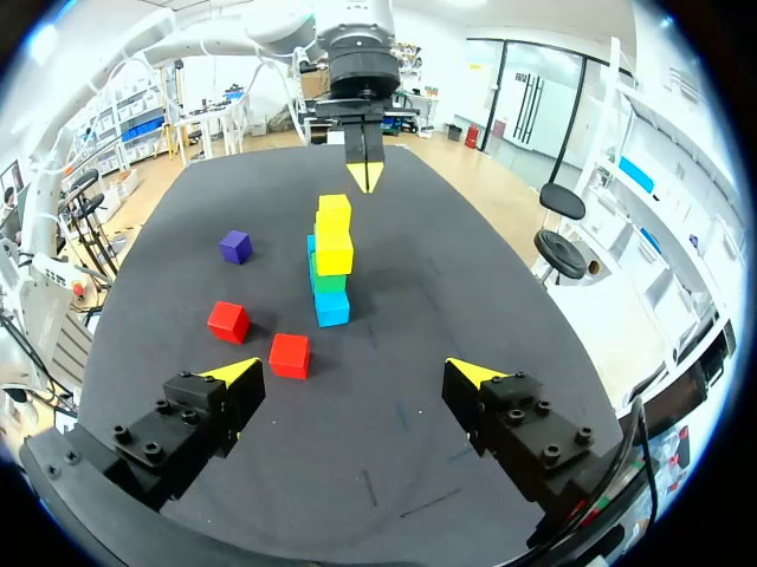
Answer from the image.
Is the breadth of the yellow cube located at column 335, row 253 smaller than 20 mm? No.
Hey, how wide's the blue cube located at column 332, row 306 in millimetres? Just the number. 32
